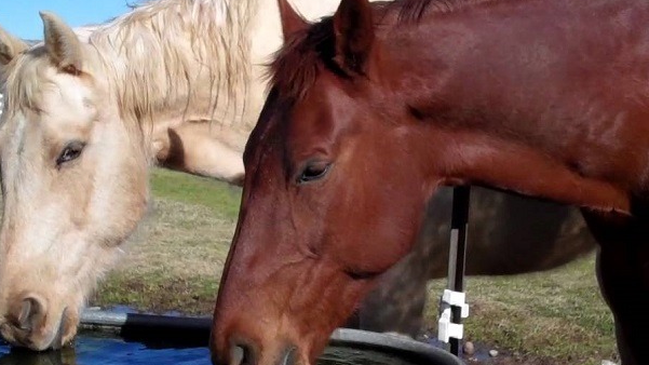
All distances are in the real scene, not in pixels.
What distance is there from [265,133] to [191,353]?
1.34m

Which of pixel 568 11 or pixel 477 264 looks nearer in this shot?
pixel 568 11

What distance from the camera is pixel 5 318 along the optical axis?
3.23 m

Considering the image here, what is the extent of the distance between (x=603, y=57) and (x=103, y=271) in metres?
2.08

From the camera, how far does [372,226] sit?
2.21m

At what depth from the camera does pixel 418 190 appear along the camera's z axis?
2262 millimetres

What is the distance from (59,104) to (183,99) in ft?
1.70

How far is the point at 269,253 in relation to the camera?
2183 mm

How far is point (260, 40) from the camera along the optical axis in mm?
3625

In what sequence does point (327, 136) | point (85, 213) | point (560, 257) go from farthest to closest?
point (560, 257)
point (85, 213)
point (327, 136)

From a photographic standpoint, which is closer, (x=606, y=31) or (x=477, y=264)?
(x=606, y=31)

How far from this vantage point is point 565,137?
7.63 ft

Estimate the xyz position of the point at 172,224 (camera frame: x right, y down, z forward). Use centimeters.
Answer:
(-176, 48, 1046)

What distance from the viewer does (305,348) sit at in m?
2.23

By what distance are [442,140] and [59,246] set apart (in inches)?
65.9

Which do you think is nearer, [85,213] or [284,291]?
[284,291]

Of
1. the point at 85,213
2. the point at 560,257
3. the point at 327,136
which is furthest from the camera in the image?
the point at 560,257

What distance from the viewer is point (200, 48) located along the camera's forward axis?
3.59 metres

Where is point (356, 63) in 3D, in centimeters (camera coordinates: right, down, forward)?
(8, -29, 218)

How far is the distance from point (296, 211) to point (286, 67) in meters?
0.37

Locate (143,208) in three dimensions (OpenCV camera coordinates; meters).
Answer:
(-0.71, 0.10, 3.56)

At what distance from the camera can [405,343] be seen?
2885 mm

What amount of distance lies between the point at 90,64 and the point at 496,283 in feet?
16.6
